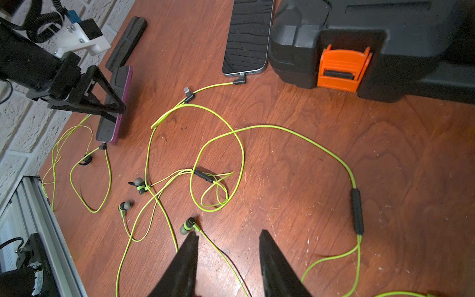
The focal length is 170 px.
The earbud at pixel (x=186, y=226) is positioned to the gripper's left.
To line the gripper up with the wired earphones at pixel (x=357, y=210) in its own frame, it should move 4.4 inches right and 1.0 inches down.
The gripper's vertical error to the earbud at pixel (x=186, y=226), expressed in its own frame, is 3.5 inches down.
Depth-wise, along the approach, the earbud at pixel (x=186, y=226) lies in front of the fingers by 3.2 inches.
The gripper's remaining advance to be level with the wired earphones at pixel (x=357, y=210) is 1.8 inches.
